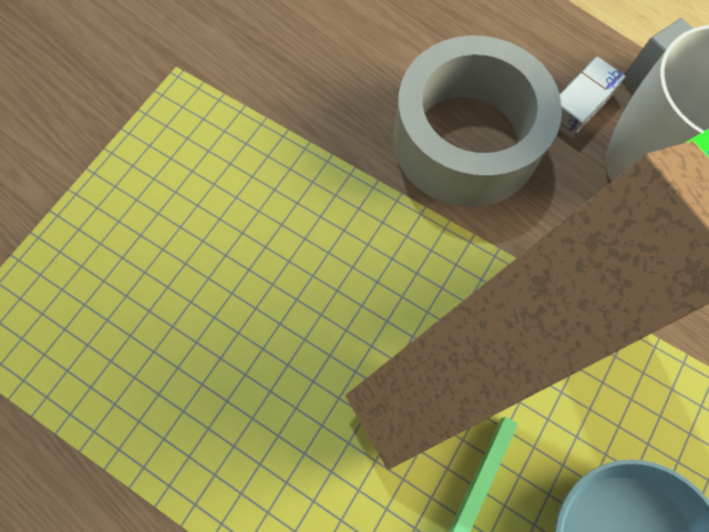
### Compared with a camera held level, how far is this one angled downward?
72°

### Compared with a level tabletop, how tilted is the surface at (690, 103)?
82°

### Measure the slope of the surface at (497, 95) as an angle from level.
90°

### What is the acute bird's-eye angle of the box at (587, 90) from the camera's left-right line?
47°

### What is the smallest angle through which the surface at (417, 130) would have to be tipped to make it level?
0°

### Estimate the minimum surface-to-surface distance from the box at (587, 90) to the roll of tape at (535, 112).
1 centimetre

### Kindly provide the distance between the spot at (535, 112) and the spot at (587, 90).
6 centimetres

